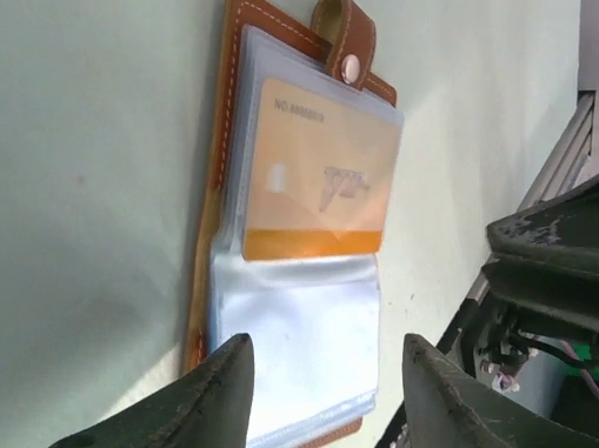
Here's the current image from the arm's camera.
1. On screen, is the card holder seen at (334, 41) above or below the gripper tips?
Above.
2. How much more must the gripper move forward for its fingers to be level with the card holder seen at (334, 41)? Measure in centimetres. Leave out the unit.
9.0
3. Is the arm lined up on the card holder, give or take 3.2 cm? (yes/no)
No.
